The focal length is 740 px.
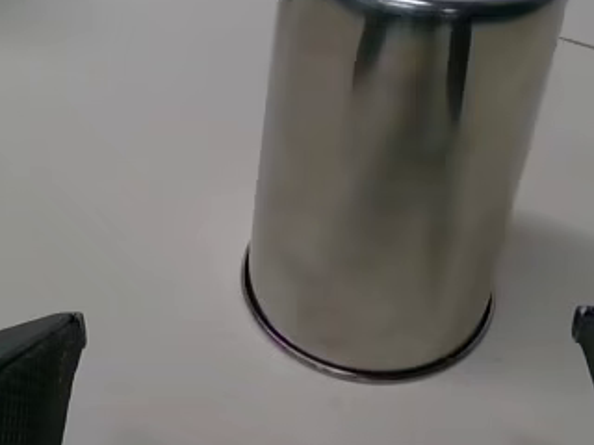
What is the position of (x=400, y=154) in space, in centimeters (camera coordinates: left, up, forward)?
(-1.7, 1.1, 12.3)

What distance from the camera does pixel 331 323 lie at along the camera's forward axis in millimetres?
151

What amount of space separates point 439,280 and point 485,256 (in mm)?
11

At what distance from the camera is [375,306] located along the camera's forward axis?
0.475 ft

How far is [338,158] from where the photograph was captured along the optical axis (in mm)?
127

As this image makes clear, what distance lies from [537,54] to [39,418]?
94 mm

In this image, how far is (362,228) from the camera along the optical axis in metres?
0.134

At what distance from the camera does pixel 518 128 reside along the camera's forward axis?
130 millimetres

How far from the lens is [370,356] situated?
15.3cm

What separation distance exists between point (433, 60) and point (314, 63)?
0.063 feet

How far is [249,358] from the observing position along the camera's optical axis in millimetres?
156

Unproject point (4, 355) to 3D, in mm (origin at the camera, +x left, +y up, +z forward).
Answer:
(32, -14, 77)

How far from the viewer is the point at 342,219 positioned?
134 mm

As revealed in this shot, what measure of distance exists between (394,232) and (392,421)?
41 mm

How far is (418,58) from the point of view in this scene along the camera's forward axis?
11.4 cm

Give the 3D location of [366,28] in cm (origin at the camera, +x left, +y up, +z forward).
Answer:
(-1.0, 2.9, 11.4)
